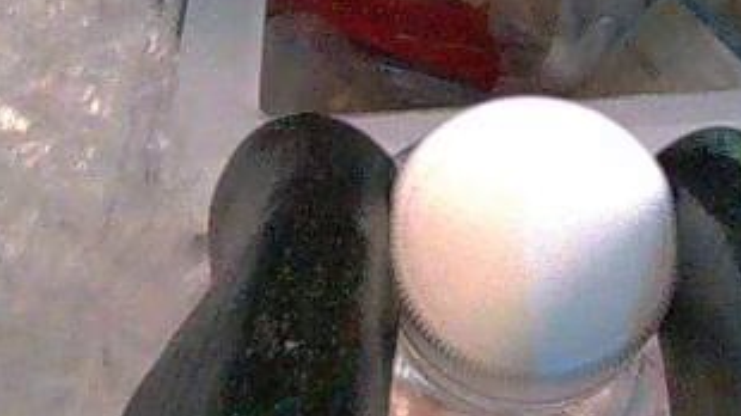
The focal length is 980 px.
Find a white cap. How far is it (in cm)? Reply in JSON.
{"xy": [534, 213], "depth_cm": 8.8}
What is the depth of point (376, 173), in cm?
9.0
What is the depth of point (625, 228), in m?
0.089
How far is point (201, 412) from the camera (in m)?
0.061
